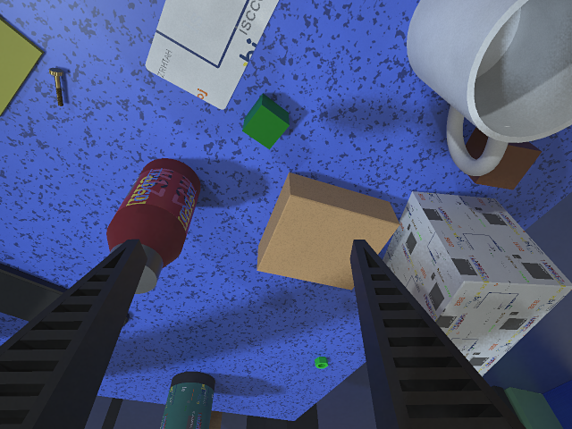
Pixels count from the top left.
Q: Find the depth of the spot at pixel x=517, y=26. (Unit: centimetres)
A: 19.3cm
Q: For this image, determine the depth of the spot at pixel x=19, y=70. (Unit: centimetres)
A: 20.5cm
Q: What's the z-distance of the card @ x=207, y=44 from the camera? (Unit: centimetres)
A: 19.9cm
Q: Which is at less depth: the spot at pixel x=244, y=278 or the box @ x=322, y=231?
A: The box @ x=322, y=231
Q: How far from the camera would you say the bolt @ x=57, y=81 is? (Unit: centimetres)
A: 20.8cm
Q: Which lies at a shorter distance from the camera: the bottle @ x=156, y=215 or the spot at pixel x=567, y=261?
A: The bottle @ x=156, y=215
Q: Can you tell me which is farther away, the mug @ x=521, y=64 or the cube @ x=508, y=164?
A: The cube
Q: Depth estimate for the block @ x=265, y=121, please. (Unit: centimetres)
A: 20.9cm
